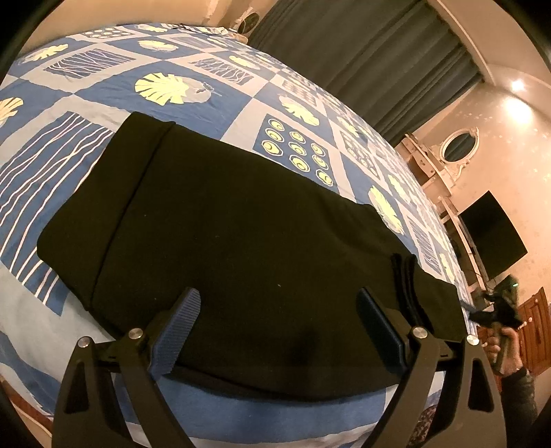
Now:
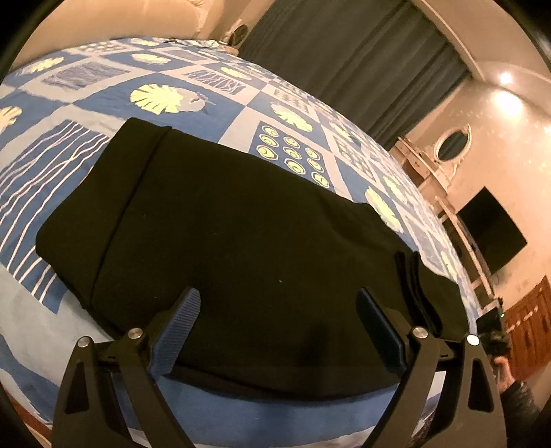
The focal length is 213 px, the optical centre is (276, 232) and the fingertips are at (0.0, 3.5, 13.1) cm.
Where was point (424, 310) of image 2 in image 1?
[417, 314]
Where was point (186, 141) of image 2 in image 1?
[189, 138]
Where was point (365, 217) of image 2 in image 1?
[364, 220]
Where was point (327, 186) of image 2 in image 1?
[330, 184]
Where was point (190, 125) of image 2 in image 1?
[194, 118]
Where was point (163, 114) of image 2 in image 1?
[168, 105]
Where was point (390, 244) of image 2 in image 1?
[386, 247]
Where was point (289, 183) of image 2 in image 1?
[290, 184]
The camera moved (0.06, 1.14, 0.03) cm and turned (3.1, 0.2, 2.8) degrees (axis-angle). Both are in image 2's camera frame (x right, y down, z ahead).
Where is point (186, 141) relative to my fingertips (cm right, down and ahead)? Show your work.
Same point in image 1: (189, 138)
Lens distortion: too large to triangulate
Depth by eye ~ 15.0 cm
Right of the camera ~ -7.3 cm
Down from the camera ~ -7.3 cm
From the fingertips = (right, down, depth) - fingertips = (-7.3, -7.3, 15.0) - (0.0, 3.5, 13.1) = (-7.3, -10.8, 1.9) cm
Between the fingers? no
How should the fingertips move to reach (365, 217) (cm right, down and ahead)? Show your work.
Same point in image 1: (364, 220)
Lens distortion: too large to triangulate
Depth by eye ~ 26.4 cm
Right of the camera ~ 11.8 cm
Down from the camera ~ -1.9 cm
From the fingertips = (right, down, depth) - fingertips = (11.8, -1.9, 26.4) - (0.0, 3.5, 13.1) = (11.8, -5.4, 13.3) cm
Between the fingers? no
